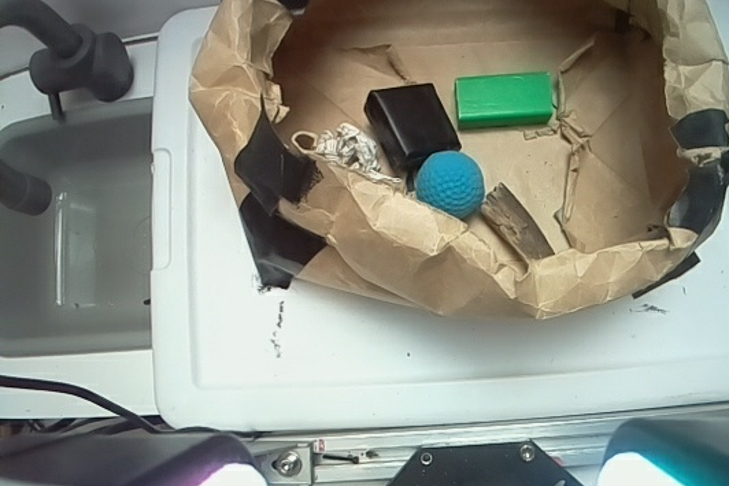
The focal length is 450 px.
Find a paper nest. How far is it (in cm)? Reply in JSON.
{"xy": [410, 240], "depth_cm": 18.7}
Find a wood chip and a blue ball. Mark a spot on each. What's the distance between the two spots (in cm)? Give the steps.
Wood chip: at (518, 223), depth: about 28.2 cm
Blue ball: at (450, 182), depth: about 26.1 cm
Gap in the image plane: about 4.9 cm
Depth gap = 28.2 - 26.1 = 2.1 cm
Total distance = sqrt(gap in the image plane^2 + depth gap^2) = sqrt(4.9^2 + 2.1^2) = 5.3 cm
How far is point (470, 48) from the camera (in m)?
0.30
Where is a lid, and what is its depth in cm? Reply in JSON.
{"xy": [452, 364], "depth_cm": 29.1}
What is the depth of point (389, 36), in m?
0.30
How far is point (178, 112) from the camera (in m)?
0.31
